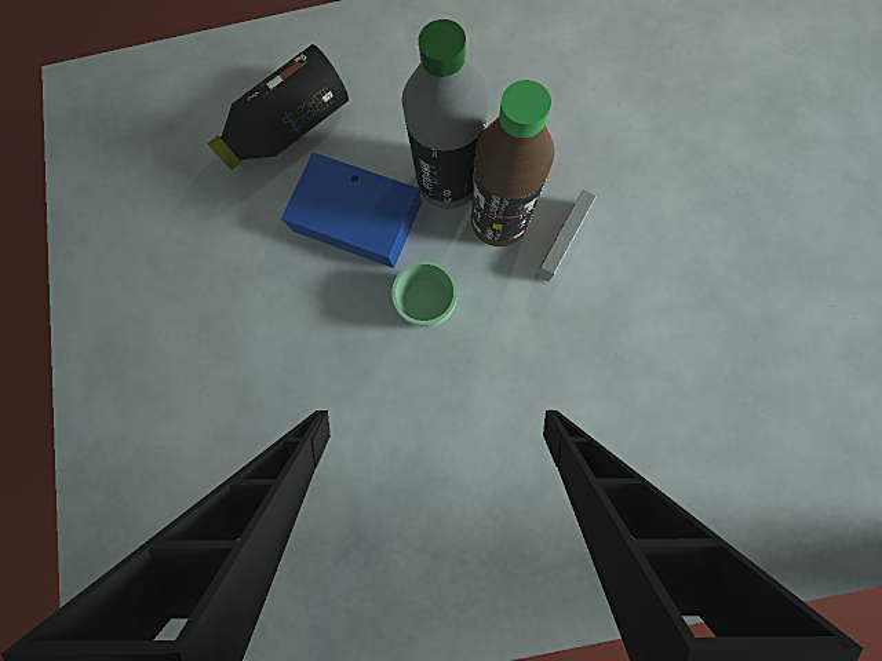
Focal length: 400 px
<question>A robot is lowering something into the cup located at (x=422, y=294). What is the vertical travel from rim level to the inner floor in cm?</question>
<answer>3.4</answer>
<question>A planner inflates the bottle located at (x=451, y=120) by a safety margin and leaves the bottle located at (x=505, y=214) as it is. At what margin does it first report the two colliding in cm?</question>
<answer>0.7</answer>
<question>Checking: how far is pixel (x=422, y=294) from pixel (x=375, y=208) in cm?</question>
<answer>9.2</answer>
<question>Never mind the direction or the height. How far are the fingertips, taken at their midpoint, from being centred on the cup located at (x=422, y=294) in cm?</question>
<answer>10.3</answer>
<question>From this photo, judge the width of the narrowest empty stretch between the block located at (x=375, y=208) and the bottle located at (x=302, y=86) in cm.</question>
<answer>3.0</answer>
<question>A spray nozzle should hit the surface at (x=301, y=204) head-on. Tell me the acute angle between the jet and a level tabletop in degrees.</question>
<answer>90</answer>
